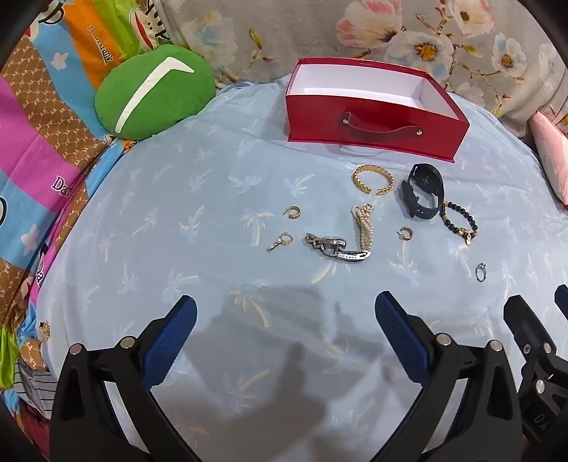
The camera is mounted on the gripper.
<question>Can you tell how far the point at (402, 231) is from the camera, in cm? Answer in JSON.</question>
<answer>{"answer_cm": 23.7}</answer>
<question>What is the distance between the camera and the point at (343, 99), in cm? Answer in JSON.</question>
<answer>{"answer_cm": 27.8}</answer>
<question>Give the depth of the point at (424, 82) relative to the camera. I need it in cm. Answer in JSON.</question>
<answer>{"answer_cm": 36.5}</answer>
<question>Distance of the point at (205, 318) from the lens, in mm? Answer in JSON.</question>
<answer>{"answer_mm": 198}</answer>
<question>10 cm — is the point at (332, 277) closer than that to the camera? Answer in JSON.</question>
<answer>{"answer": false}</answer>
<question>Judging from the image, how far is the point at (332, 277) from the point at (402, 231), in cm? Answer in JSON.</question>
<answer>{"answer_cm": 10.7}</answer>
